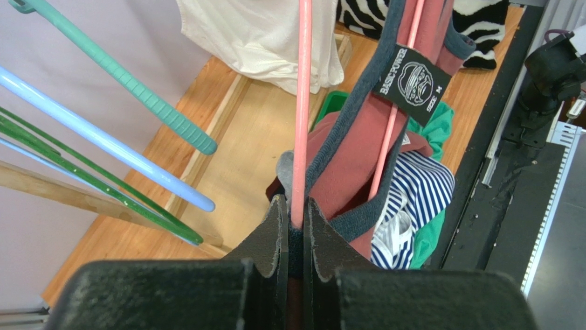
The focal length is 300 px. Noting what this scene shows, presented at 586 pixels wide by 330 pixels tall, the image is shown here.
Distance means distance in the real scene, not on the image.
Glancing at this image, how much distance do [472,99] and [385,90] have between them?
0.540 meters

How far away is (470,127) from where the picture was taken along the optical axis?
1.996ft

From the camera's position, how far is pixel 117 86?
67.9cm

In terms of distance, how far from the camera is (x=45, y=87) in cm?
56.6

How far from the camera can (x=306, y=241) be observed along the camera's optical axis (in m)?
0.092

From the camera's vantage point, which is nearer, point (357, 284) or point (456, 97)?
point (357, 284)

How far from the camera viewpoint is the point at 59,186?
31.9 centimetres

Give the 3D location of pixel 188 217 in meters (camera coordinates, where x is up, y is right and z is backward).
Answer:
(-0.118, -0.236, -0.687)

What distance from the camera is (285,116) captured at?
0.725 meters

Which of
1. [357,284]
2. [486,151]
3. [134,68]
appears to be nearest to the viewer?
[357,284]

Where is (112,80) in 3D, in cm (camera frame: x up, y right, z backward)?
(18.5, -39.4, -66.4)

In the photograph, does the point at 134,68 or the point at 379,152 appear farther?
the point at 134,68

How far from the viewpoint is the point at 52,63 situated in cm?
56.2

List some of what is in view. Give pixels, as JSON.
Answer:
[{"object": "pink hanger", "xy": [301, 115]}]

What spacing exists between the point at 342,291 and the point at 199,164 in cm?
70.6

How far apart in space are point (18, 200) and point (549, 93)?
0.997 metres

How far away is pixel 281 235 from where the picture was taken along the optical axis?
9.5 centimetres

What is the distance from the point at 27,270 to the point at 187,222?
1.177ft
